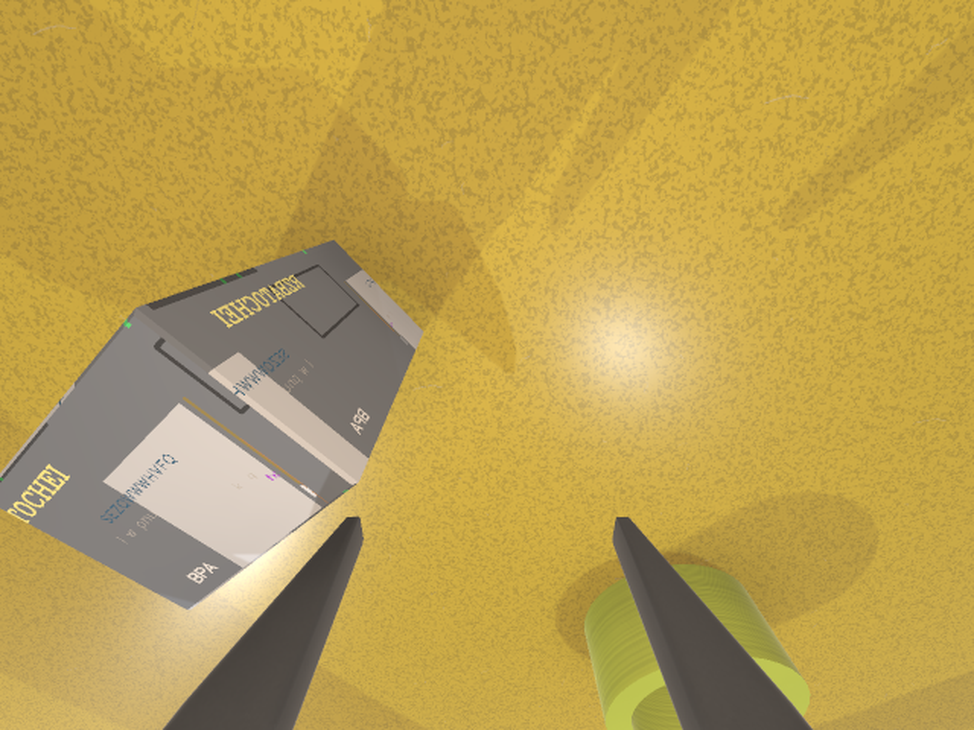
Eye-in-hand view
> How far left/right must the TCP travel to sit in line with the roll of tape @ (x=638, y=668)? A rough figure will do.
7 centimeters to the right, roughly.
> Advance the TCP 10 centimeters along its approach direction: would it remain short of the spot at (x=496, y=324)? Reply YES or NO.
NO
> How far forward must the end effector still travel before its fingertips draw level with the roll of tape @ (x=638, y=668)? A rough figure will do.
3 centimeters.
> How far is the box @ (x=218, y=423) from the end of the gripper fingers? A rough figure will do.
8 centimeters from the fingertips.
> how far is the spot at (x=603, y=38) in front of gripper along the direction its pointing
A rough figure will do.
6 centimeters forward.
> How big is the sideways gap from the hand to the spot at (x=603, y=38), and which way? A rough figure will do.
Probably 4 centimeters to the right.
